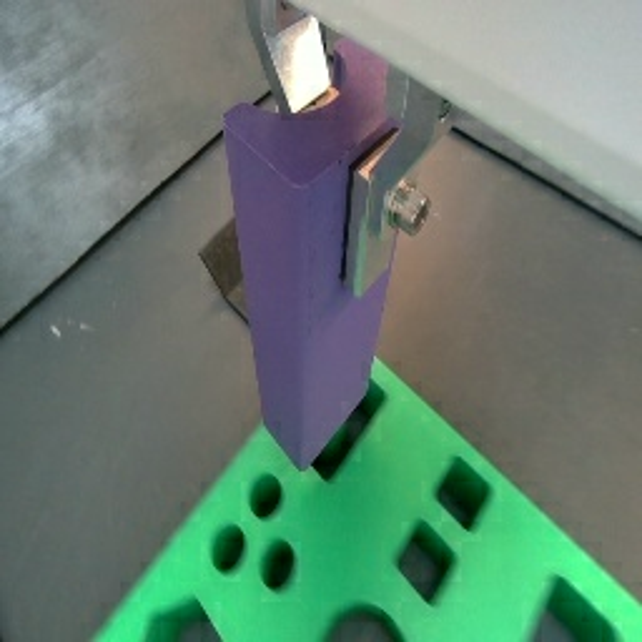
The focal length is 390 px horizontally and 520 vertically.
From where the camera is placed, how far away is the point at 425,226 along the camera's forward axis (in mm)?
397

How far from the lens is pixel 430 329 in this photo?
1.139 feet

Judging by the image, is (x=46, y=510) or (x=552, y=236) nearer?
(x=46, y=510)

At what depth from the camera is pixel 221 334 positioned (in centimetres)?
36.6

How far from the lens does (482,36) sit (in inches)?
2.43

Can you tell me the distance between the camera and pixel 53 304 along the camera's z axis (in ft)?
1.314

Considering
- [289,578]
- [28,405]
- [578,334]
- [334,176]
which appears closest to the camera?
[334,176]

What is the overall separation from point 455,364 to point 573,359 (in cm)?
9.6

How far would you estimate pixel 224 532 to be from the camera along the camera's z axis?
0.814 feet

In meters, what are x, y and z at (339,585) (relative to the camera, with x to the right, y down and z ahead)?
(0.015, 0.113, 0.224)

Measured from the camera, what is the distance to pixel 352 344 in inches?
7.57

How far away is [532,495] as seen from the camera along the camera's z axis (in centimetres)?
28.1

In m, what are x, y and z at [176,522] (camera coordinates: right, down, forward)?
(-0.104, 0.114, 0.297)

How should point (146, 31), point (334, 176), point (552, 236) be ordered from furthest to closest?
point (146, 31) → point (552, 236) → point (334, 176)

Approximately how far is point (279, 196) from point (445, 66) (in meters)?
0.061

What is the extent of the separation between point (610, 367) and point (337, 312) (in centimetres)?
27.9

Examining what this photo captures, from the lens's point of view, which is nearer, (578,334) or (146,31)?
(578,334)

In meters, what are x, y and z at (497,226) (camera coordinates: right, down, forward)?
(0.183, -0.072, 0.388)

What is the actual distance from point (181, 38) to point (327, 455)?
15.58 inches

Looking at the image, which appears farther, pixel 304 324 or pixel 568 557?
pixel 568 557

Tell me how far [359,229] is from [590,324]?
0.998 feet

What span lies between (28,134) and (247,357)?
0.917 ft

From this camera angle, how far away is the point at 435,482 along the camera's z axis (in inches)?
9.57
